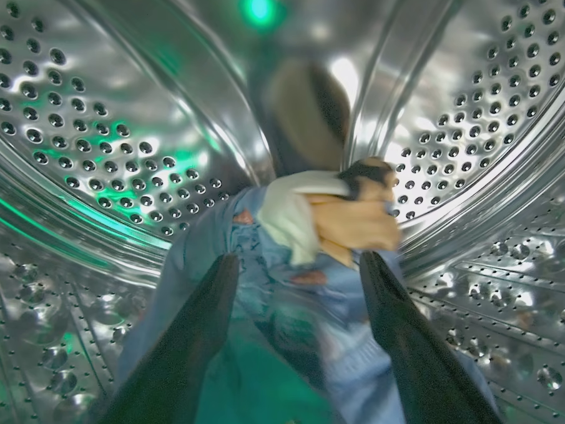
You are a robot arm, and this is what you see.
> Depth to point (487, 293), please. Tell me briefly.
The depth is 9.6 inches.
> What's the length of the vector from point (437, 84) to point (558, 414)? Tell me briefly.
Around 8.9 inches.
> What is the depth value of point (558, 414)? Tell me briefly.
Approximately 6.9 inches.
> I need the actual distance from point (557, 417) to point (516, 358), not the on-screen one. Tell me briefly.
Best guess: 1.6 inches.
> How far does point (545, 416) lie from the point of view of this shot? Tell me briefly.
Approximately 7.0 inches.
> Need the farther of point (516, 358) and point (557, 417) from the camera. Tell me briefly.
Point (516, 358) is further.
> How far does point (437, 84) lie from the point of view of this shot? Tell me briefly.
The depth is 8.0 inches.
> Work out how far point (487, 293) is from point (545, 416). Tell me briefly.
That's roughly 3.5 inches.
